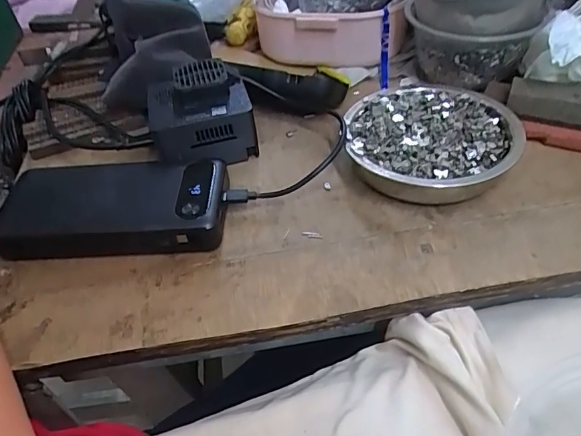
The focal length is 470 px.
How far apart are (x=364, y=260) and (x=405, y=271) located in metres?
0.026

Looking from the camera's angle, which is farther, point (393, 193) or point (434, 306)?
point (393, 193)

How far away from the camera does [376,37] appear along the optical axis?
0.414 meters

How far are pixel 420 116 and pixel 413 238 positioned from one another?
100 mm

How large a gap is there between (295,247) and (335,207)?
0.146 feet

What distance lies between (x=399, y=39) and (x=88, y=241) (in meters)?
0.325

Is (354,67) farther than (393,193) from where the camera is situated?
Yes

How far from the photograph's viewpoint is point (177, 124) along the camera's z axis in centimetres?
33.3

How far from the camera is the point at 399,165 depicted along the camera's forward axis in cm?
32.1

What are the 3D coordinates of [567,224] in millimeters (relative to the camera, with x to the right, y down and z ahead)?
(176, 4, 302)

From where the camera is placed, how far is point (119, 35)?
46.3cm

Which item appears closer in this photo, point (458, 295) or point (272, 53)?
point (458, 295)

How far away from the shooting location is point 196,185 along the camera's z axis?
1.029ft

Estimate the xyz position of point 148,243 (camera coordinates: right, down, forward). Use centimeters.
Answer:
(-9.2, 1.7, 30.2)

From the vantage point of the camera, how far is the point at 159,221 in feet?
0.974

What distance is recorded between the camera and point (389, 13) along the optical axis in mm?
401

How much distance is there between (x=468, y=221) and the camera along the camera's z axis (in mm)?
312

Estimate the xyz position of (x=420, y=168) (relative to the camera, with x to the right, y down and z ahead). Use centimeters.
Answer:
(8.8, -3.4, 32.0)

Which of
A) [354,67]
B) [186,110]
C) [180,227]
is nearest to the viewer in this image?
[180,227]

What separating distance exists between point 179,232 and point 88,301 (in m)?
0.071

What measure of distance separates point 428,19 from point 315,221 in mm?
209

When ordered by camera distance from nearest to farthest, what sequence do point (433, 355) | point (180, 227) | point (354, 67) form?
point (433, 355), point (180, 227), point (354, 67)

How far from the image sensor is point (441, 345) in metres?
0.264
